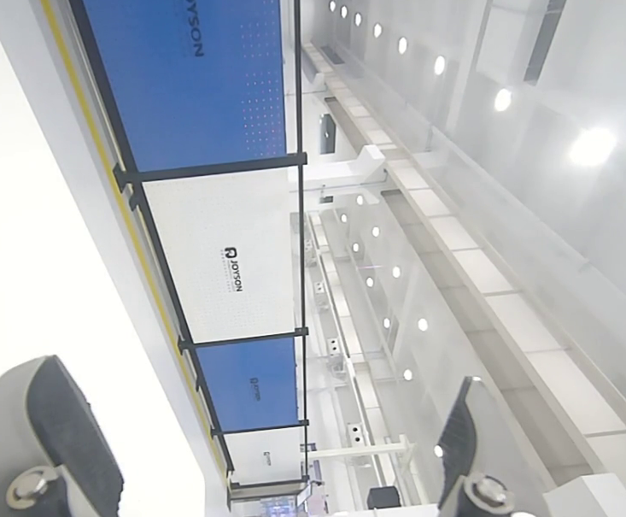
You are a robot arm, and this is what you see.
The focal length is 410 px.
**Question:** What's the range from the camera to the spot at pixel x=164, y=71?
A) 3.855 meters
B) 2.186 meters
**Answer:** B) 2.186 meters

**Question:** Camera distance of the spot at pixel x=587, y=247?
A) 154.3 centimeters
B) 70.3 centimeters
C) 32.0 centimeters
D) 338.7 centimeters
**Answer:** D) 338.7 centimeters

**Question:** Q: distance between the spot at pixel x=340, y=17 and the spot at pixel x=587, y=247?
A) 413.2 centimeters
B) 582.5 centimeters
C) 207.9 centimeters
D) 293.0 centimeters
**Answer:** B) 582.5 centimeters

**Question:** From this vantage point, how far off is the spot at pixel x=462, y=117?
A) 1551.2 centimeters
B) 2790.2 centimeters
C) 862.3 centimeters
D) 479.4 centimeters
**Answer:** D) 479.4 centimeters

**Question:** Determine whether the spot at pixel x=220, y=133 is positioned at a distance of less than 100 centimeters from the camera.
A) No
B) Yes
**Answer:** A) No

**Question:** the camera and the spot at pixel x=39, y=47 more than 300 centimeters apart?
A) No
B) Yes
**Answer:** A) No

